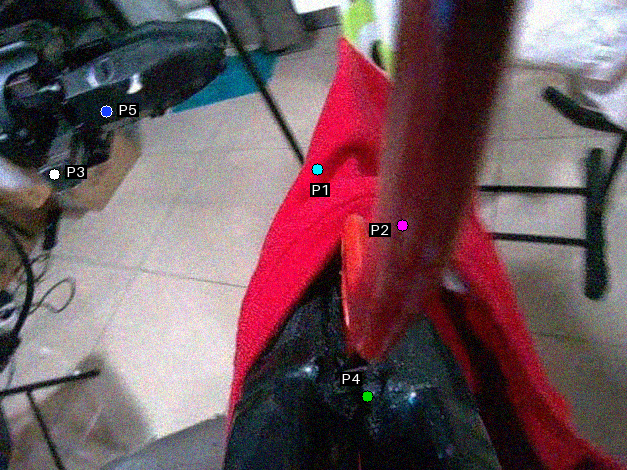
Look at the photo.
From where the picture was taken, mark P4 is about 6.0 centimeters away.
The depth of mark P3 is 16.7 centimeters.
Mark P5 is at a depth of 15.9 centimeters.
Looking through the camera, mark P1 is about 12.8 centimeters away.
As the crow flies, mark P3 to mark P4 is 16.7 centimeters.
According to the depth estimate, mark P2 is 7.0 centimeters from the camera.
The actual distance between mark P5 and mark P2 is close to 14.2 centimeters.
